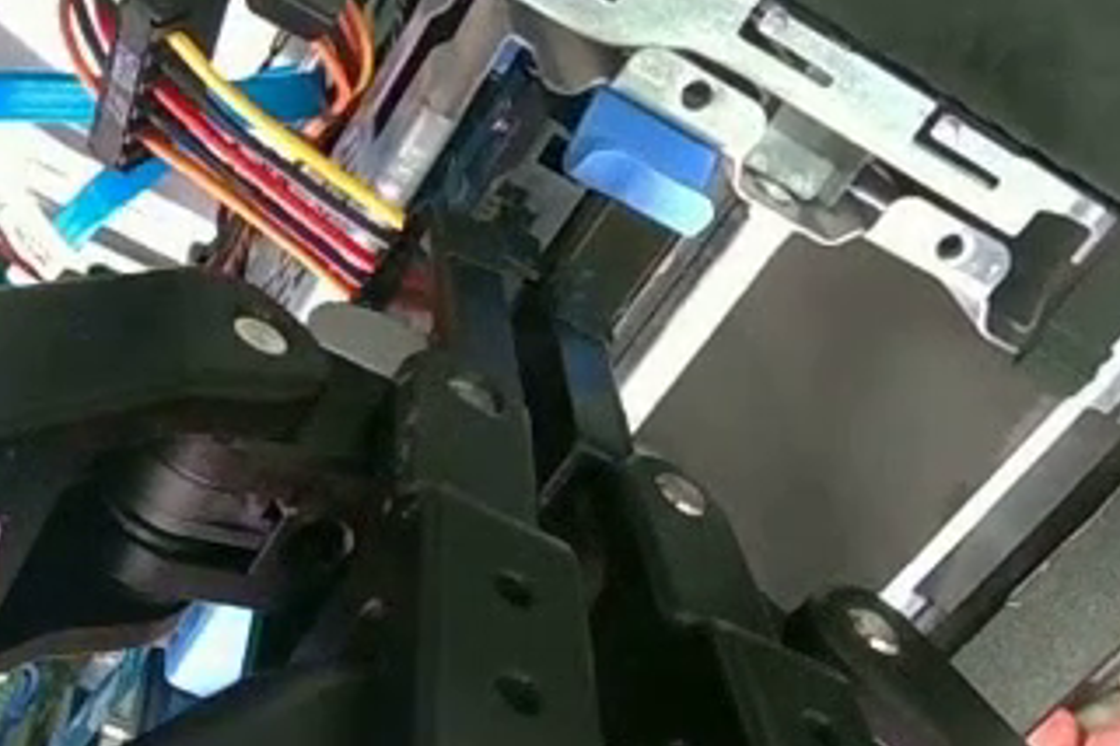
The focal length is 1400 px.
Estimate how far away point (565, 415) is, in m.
0.138
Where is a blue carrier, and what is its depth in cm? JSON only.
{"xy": [631, 187], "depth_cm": 15.2}
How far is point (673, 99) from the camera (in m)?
0.148
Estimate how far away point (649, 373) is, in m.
0.171
